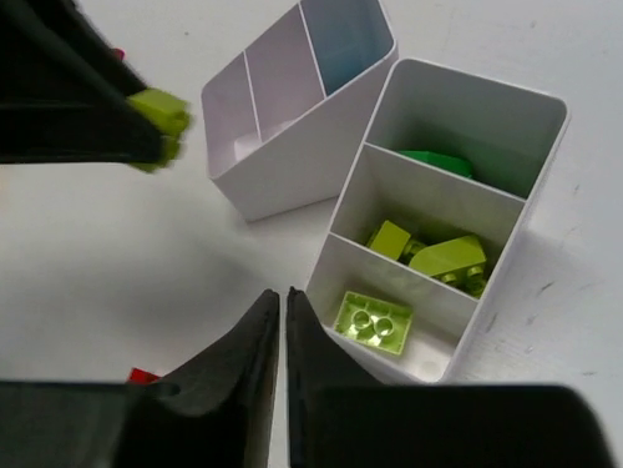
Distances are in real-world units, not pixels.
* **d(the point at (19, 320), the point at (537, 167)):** 43.3cm
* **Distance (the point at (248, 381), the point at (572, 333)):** 29.5cm
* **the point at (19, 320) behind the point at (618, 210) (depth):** 8.5cm
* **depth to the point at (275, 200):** 38.8cm
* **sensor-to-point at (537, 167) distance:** 28.5cm
